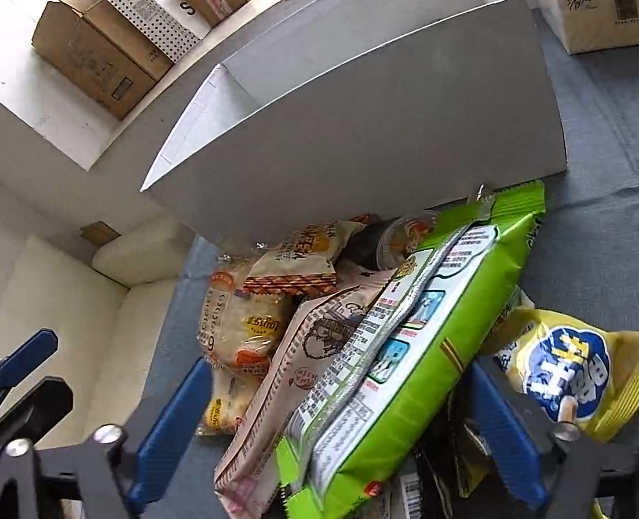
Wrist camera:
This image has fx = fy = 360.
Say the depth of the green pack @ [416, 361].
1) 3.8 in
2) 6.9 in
1
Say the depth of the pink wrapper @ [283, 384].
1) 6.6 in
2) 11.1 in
1
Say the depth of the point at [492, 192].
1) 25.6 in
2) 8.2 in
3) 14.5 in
2
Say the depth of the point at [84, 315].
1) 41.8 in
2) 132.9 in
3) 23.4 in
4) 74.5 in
1
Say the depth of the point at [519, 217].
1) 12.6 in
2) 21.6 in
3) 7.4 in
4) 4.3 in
4
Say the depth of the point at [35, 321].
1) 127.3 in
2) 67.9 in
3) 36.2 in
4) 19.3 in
3
